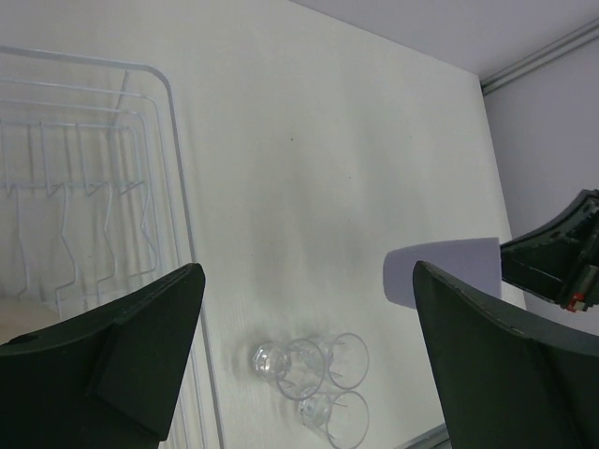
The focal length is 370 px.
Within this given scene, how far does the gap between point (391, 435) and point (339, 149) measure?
0.438 metres

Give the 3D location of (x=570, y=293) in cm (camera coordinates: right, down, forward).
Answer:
(23.5, 6.0, 31.8)

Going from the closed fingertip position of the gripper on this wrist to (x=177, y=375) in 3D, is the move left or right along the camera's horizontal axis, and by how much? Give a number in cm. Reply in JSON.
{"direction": "left", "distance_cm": 4.4}

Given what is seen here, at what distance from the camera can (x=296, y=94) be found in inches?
21.77

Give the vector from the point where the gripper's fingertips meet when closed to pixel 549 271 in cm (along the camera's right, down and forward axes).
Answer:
(22.5, 2.4, 18.4)

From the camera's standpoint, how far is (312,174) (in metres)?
0.541

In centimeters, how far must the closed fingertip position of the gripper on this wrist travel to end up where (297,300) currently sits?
34.7

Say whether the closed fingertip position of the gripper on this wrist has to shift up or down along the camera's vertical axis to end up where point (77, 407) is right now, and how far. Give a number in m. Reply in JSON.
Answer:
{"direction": "down", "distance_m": 0.017}

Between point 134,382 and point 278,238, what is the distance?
0.396m

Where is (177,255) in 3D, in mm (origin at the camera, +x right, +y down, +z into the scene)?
(-143, 35, 412)

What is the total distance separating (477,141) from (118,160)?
2.434 ft

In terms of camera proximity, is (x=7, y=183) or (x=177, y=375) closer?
(x=177, y=375)

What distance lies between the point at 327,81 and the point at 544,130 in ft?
1.834

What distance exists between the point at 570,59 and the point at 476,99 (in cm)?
19.3

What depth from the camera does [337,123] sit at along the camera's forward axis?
590mm

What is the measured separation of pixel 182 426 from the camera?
381 mm

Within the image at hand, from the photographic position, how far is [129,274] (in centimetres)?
38.2

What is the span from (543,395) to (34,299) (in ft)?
1.308

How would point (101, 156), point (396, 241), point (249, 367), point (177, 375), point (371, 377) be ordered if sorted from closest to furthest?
1. point (177, 375)
2. point (101, 156)
3. point (249, 367)
4. point (371, 377)
5. point (396, 241)

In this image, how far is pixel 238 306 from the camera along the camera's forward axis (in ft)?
1.444

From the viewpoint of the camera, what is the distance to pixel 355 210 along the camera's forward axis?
0.575 meters

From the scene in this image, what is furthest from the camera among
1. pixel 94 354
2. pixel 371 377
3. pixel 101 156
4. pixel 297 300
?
pixel 371 377

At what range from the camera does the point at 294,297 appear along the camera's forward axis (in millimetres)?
485

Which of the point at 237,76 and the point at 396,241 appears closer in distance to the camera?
the point at 237,76

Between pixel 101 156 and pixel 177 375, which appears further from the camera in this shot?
pixel 101 156

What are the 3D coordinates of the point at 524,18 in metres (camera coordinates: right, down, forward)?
(0.426, -0.400, 0.698)

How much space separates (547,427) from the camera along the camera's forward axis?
66 mm
